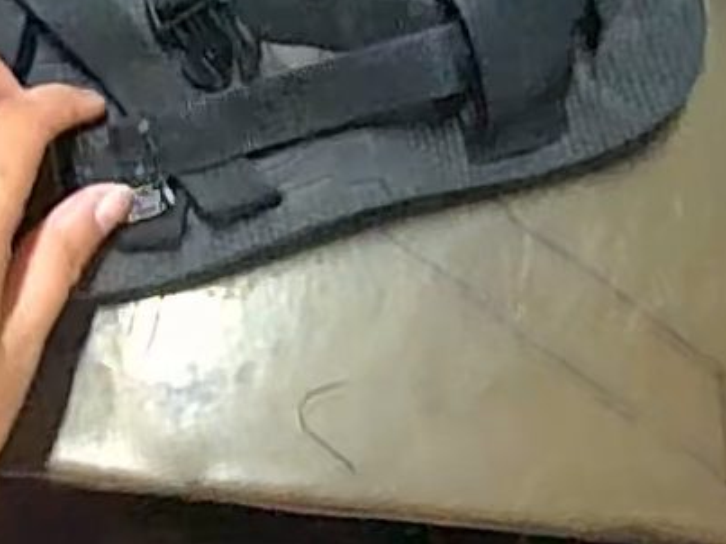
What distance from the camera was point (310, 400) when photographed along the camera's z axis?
0.343 metres

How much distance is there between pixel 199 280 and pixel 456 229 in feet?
0.268

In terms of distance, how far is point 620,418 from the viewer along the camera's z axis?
1.171ft

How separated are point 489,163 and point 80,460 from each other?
5.95 inches

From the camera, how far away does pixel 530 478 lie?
1.161 feet

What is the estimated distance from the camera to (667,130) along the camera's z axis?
0.365 m

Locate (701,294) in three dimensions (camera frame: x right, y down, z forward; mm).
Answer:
(104, 7, 364)

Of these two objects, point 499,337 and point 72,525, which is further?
point 72,525

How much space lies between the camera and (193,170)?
0.311 m

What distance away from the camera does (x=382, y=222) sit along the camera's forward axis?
350 millimetres

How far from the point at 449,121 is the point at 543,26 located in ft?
0.122

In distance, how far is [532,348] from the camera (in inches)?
14.01

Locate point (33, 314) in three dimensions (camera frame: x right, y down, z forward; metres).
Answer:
(-0.084, 0.011, 0.280)

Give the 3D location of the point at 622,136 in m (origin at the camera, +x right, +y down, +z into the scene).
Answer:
(0.078, -0.042, 0.353)

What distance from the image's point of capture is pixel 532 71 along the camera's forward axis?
332 mm

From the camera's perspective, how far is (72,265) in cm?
29.6

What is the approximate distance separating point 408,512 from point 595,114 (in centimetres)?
13.2

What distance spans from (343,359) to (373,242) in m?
0.037

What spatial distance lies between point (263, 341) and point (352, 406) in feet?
0.109
